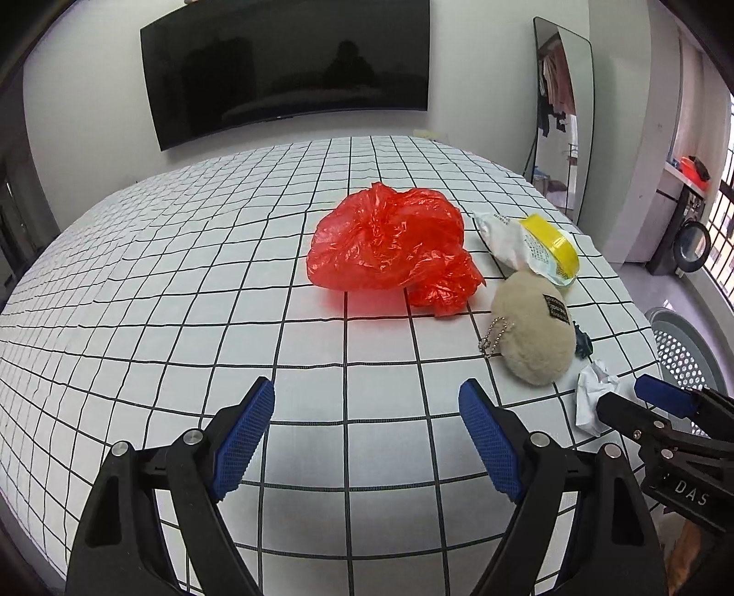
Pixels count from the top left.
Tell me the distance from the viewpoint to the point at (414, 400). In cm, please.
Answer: I'd estimate 15.7 cm.
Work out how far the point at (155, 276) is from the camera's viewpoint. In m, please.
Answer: 0.247 m, roughly.
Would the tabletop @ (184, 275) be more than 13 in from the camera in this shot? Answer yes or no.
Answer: No.
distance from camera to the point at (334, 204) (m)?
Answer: Approximately 0.324 m.
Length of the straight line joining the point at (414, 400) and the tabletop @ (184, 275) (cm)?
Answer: Approximately 25.0 cm.
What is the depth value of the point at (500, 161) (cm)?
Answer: About 129.3 cm.
